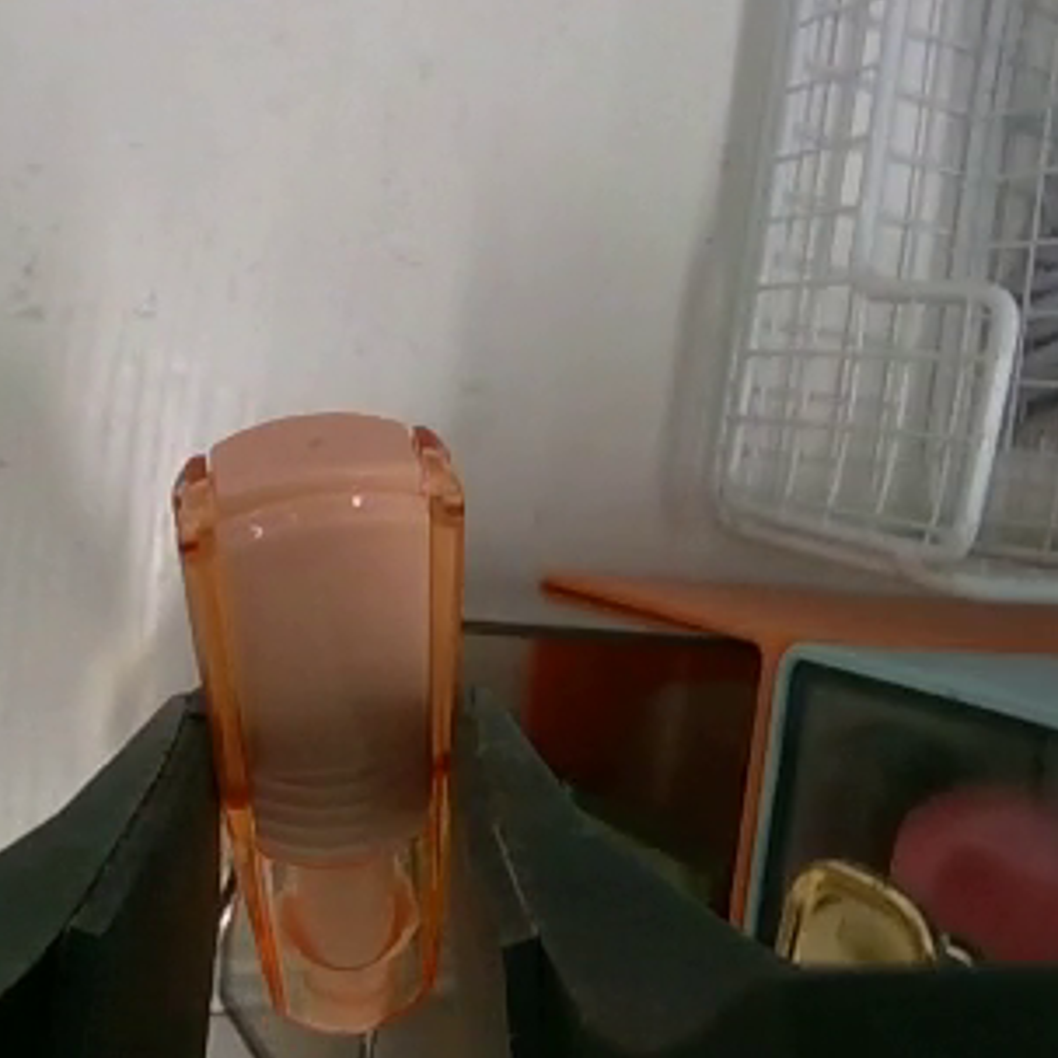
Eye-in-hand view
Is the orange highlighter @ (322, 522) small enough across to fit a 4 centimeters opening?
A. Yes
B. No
A
